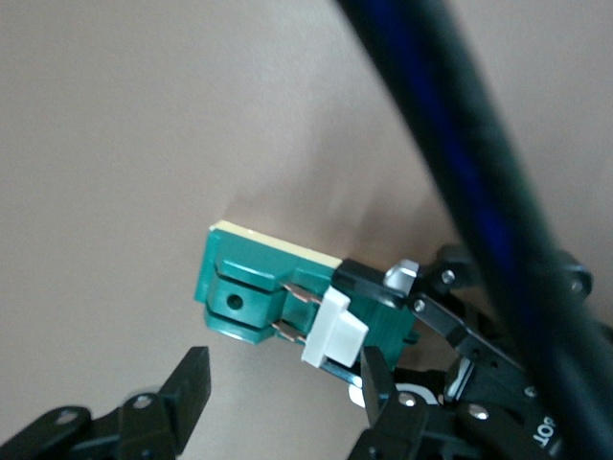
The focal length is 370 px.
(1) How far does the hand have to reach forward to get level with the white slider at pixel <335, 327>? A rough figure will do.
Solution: 12 millimetres
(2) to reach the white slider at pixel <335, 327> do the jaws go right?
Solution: yes
